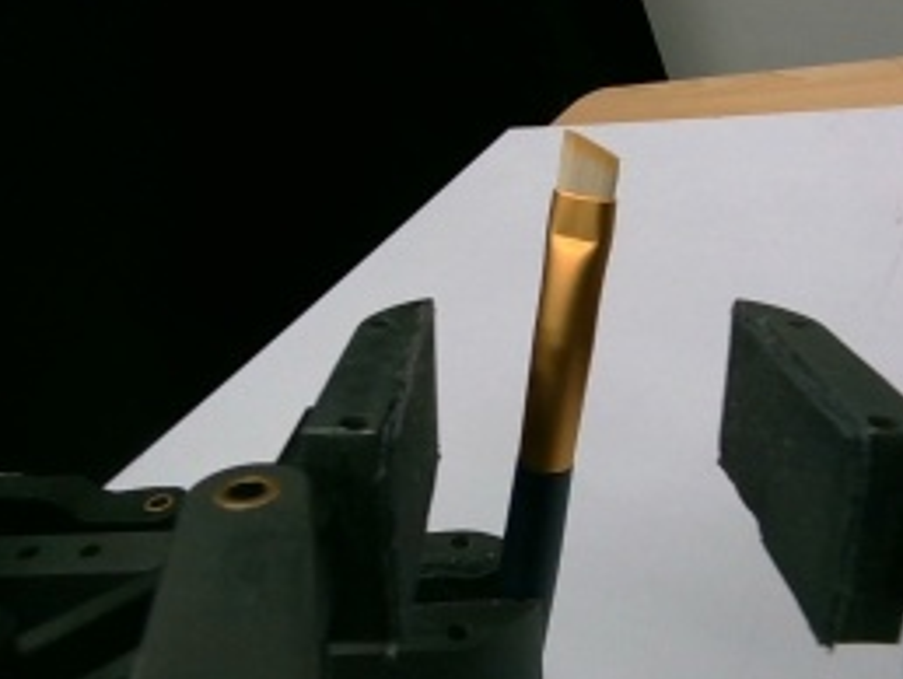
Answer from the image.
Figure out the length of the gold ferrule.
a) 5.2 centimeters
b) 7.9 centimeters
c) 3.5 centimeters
c
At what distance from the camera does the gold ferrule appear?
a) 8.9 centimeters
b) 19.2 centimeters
a
